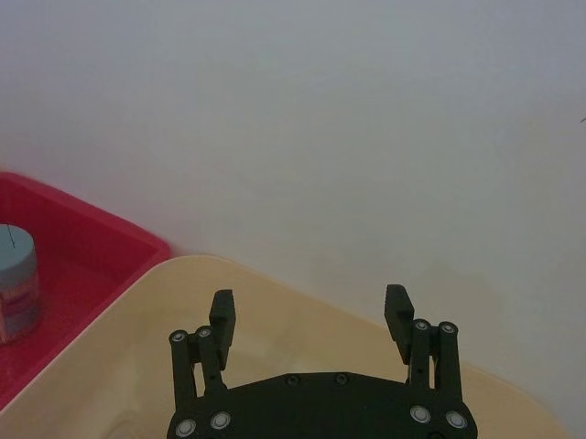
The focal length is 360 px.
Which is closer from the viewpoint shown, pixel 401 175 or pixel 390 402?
pixel 390 402

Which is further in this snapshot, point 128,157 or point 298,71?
point 128,157

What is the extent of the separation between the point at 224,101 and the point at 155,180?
0.099m

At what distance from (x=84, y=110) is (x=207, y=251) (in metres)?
0.144

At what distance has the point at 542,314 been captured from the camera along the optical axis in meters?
0.213

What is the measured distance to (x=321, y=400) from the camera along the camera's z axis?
0.104 metres

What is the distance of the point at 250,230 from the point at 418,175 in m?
0.131

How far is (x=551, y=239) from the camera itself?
0.189 metres

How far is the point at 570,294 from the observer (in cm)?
19.9

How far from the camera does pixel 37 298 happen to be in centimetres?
26.7

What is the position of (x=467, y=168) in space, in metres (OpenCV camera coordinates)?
(0.093, -0.027, 0.188)

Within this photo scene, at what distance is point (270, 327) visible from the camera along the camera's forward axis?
0.301 metres

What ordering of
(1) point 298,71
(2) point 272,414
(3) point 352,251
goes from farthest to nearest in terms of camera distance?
(3) point 352,251, (1) point 298,71, (2) point 272,414

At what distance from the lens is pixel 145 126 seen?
261 millimetres

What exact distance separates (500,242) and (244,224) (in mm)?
170

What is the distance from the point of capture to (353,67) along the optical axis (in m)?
0.185

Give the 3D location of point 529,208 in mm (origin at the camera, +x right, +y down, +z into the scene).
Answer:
(124, -6, 185)

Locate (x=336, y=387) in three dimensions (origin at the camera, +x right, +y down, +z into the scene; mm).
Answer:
(14, 51, 109)

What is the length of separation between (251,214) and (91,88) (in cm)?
14.8

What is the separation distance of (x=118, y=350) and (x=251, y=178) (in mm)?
154

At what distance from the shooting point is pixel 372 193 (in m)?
0.219

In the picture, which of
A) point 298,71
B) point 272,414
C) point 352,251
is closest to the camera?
point 272,414
